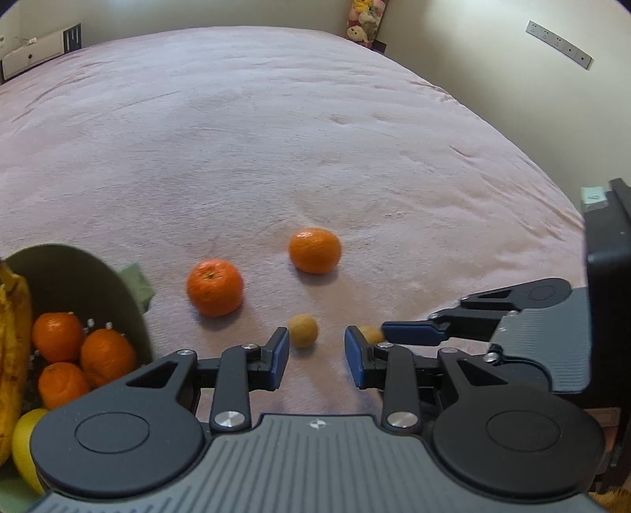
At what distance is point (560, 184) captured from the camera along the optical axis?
3.734ft

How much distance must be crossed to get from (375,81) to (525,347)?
0.836m

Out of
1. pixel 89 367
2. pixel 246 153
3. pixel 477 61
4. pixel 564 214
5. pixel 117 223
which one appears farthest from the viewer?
pixel 477 61

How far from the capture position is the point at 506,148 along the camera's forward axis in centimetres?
67.8

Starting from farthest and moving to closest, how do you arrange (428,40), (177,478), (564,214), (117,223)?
1. (428,40)
2. (564,214)
3. (117,223)
4. (177,478)

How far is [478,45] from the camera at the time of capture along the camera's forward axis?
1231 mm

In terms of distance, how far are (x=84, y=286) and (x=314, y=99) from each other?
0.529 m

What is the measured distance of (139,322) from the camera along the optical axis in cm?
14.5

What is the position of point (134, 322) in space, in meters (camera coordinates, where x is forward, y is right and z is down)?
(0.156, -0.114, 0.036)

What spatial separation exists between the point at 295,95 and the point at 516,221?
1.591 ft

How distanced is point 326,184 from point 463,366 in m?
0.303

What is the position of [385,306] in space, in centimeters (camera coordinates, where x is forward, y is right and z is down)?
(26.8, 6.3, 4.0)

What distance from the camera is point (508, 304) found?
0.516 ft

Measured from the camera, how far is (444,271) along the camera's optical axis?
1.013 ft

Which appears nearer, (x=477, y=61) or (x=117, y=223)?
(x=117, y=223)

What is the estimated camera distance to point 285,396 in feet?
0.667

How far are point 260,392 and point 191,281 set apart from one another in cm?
9.9

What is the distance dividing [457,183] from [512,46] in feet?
5.072

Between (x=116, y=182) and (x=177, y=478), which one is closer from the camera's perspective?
(x=177, y=478)

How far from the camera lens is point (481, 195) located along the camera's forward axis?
0.437 metres

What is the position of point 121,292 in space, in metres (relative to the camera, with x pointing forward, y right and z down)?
(0.151, -0.120, 0.017)

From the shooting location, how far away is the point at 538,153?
1202 mm

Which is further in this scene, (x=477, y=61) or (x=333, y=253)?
(x=477, y=61)
